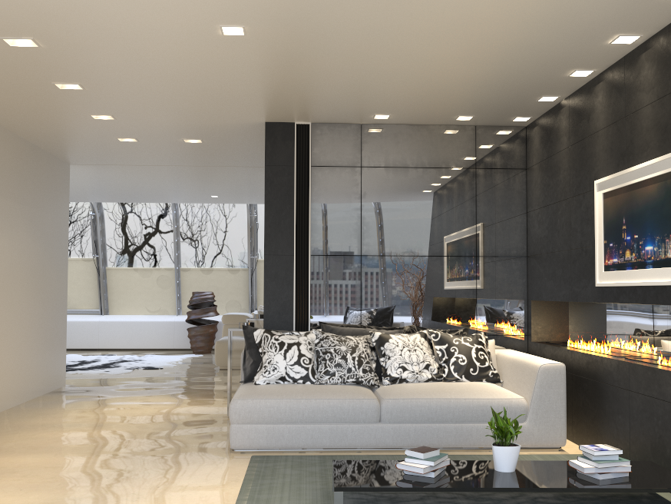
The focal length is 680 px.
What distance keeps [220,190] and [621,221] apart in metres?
7.52

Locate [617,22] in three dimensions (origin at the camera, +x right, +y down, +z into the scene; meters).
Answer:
(1.74, -1.41, 4.25)

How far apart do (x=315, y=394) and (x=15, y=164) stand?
14.1 feet

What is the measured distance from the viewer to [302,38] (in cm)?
450

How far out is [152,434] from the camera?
583 centimetres

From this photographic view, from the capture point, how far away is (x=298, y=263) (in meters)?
6.65

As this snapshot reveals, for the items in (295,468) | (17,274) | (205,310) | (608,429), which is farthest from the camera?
(205,310)

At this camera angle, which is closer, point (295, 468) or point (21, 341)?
point (295, 468)

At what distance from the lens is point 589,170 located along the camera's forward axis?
5.38 meters

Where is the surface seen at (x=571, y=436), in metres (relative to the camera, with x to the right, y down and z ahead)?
(1.96, 1.53, 5.65)

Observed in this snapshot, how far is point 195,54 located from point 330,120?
205 centimetres

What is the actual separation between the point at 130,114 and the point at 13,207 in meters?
1.83

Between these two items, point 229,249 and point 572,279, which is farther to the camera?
point 229,249

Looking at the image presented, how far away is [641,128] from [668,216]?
27.5 inches

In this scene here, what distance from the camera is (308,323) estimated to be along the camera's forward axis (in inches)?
261

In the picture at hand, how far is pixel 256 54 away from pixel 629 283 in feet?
9.91

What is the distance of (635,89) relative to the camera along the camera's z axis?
4672 millimetres

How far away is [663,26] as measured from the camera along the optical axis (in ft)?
14.1

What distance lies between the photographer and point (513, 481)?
375 centimetres

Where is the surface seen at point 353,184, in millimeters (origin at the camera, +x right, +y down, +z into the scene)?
(177, -661, 6723)

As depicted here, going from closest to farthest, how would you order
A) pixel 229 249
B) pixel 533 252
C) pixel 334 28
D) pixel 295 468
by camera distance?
pixel 334 28 < pixel 295 468 < pixel 533 252 < pixel 229 249

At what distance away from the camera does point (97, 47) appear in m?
4.67

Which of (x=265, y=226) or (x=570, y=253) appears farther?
(x=265, y=226)
